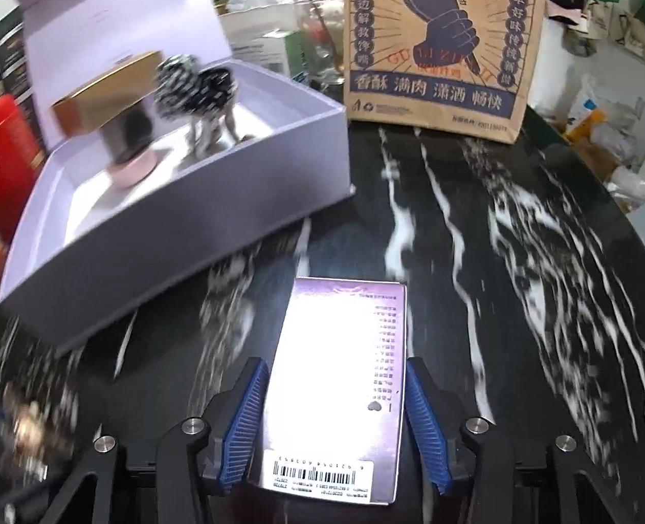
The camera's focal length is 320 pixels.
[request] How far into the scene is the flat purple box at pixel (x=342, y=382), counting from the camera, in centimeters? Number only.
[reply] 10.6
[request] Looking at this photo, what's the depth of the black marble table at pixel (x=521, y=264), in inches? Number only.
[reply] 5.9
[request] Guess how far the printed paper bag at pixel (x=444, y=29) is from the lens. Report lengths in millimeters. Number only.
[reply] 175
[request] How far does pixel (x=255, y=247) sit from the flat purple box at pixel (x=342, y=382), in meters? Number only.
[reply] 0.099
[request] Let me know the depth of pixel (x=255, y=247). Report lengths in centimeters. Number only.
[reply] 17.7
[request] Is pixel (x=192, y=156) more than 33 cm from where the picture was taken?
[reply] No
